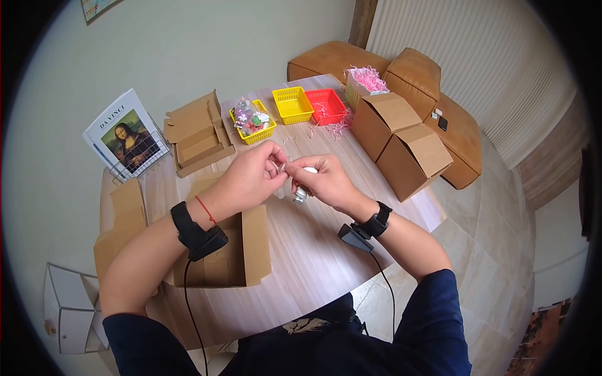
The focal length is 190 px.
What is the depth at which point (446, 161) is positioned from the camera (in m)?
0.417

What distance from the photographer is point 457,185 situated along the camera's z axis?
4.391ft

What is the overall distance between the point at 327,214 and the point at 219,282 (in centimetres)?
33.3

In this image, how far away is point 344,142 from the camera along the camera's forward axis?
2.023 ft

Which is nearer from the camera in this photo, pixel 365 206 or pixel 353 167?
pixel 365 206

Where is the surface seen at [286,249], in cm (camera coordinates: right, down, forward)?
(-2.9, 14.4, 47.2)

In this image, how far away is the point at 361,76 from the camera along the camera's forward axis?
56.8 cm

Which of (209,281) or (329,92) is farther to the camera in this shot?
(329,92)

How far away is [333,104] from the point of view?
2.260 ft

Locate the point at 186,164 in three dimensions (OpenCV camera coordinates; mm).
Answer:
(-346, -86, 521)

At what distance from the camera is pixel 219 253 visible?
454 millimetres

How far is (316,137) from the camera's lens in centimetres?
61.8

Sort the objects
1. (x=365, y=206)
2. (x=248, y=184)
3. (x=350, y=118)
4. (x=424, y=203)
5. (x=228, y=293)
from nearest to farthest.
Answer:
(x=248, y=184) < (x=365, y=206) < (x=228, y=293) < (x=424, y=203) < (x=350, y=118)

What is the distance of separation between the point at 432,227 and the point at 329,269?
0.360m

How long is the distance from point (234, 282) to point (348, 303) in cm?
37.1

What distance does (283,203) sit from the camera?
52.1cm

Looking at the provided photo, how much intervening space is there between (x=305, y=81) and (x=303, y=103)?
0.684 ft

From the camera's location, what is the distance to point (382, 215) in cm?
29.9

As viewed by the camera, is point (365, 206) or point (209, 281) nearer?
point (365, 206)

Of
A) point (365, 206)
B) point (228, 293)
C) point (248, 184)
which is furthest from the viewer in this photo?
point (228, 293)

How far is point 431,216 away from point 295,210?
1.437ft

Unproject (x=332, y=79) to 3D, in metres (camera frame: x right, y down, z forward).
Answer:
(0.153, -0.501, 0.756)

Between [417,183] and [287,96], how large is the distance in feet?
1.789
